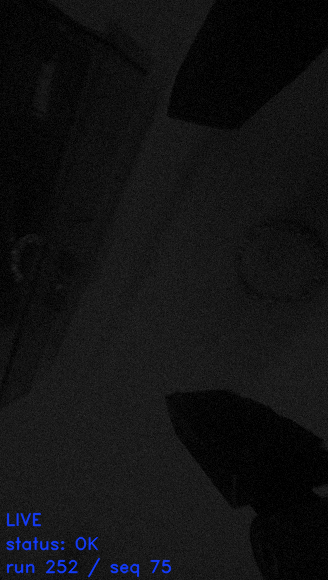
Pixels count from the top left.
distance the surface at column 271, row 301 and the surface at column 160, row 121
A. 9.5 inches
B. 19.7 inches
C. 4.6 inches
C
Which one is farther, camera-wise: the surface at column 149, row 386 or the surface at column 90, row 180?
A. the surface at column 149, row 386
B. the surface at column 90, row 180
A
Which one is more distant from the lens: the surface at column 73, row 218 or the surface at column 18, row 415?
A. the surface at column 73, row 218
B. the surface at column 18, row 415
B
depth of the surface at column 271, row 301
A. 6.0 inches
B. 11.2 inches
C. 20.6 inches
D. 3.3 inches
A
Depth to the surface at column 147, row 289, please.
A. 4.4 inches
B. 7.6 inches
B
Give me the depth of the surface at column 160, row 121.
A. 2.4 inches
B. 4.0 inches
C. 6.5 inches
C
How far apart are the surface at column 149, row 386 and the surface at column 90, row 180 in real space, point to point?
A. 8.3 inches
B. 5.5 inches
B
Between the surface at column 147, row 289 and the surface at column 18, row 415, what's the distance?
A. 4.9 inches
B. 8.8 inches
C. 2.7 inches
B
